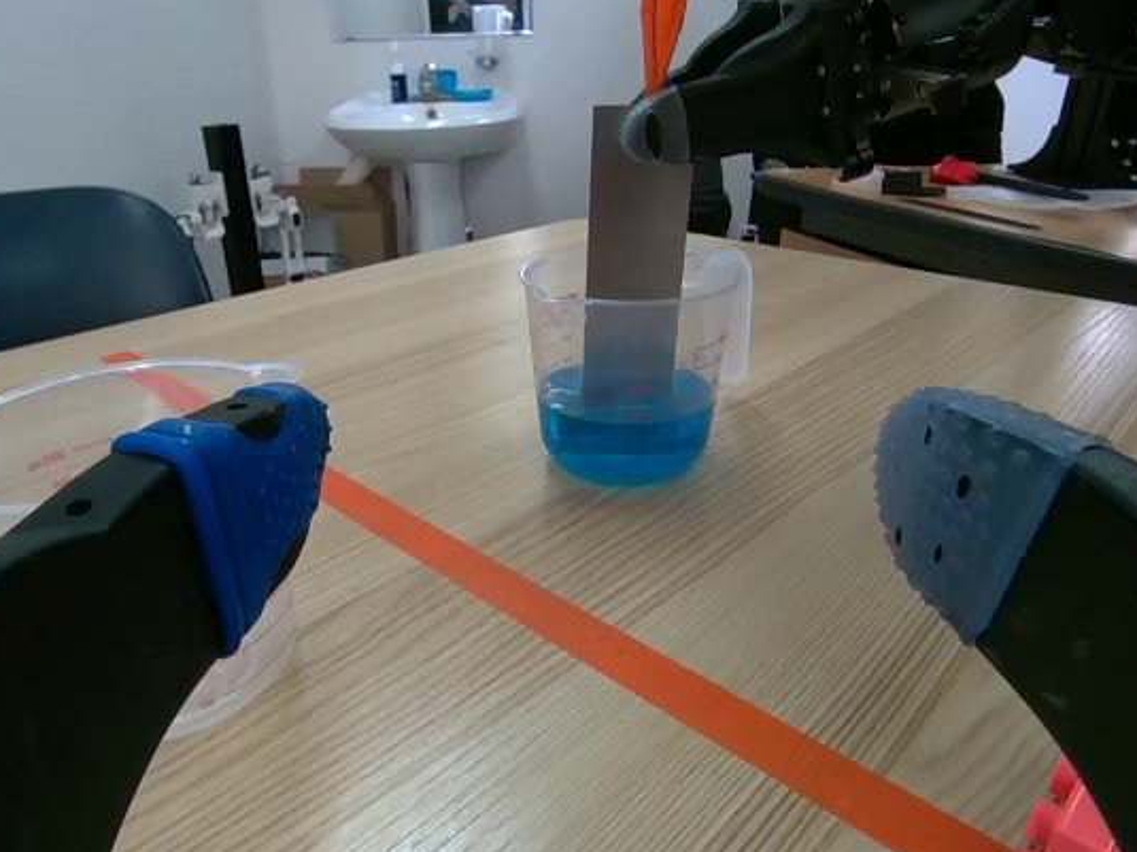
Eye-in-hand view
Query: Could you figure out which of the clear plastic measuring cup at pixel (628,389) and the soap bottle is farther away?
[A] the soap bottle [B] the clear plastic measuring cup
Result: [A] the soap bottle
